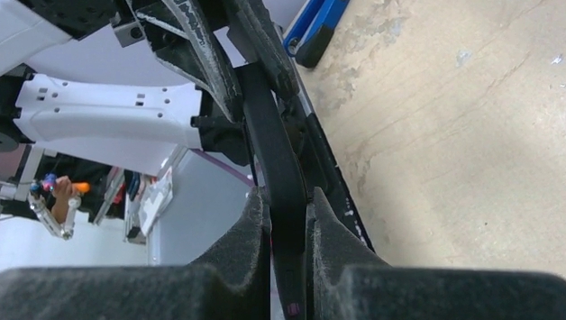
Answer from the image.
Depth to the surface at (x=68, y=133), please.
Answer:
44.8 centimetres
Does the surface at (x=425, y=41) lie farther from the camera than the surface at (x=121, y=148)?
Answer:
nope
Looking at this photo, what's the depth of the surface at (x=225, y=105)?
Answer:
14.4 centimetres
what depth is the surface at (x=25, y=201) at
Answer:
118.0 centimetres
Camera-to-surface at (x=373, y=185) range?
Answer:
41.3 centimetres
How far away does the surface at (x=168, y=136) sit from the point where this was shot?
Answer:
44.8 centimetres
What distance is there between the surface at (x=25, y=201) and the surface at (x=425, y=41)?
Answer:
122.5 centimetres
